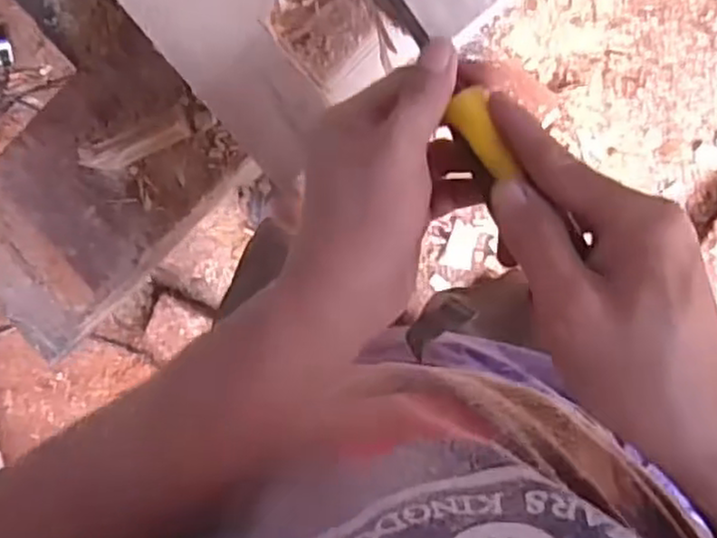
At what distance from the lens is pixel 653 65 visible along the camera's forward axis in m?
1.208

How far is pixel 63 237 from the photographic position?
461mm

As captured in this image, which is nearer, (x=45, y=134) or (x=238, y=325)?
(x=238, y=325)

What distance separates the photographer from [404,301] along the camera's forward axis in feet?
1.012

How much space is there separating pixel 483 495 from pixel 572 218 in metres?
0.113

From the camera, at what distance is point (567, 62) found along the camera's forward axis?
3.996ft

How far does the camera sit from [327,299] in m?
0.299

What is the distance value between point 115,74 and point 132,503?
279 mm

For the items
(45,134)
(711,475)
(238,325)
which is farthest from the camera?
(45,134)

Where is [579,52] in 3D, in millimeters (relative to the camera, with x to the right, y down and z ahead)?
(381, -377, 1214)

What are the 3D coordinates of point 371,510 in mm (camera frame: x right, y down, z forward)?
(4, 94, 286)

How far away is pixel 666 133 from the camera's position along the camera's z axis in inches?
48.29

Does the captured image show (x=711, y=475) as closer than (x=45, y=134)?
Yes

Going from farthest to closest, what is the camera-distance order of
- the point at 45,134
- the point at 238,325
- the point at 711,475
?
the point at 45,134 → the point at 238,325 → the point at 711,475

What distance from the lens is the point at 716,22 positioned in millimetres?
1195

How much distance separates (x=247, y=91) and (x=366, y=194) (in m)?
0.121

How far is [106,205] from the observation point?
45.4cm

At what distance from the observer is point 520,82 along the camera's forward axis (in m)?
1.191

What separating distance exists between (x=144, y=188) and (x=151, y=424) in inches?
8.06

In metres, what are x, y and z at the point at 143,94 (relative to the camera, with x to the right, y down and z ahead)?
(-0.142, -0.115, 0.444)

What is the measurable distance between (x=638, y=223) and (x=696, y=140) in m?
1.088

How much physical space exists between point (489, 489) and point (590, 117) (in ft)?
3.473
